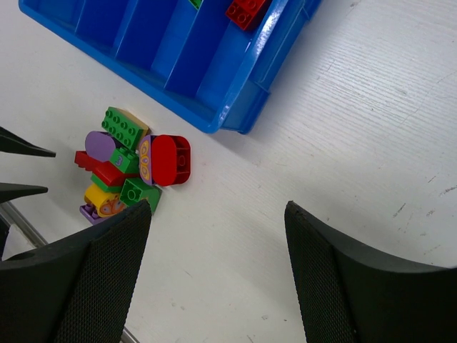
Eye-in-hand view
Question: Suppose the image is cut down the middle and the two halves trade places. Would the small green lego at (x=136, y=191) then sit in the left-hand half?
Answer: No

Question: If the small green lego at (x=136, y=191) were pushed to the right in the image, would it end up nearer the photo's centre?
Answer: Yes

